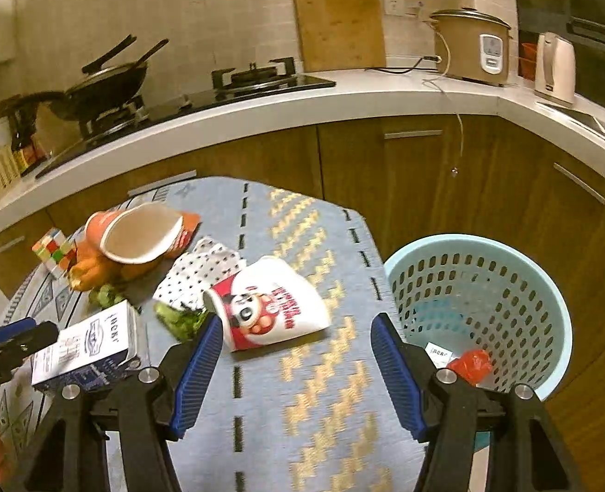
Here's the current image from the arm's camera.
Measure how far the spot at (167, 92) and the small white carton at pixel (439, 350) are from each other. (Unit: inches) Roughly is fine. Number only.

43

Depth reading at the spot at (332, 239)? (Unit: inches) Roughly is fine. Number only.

12

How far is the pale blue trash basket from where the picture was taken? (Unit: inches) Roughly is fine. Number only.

15

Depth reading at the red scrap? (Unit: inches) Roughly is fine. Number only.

14

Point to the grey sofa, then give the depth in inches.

can't see any grey sofa

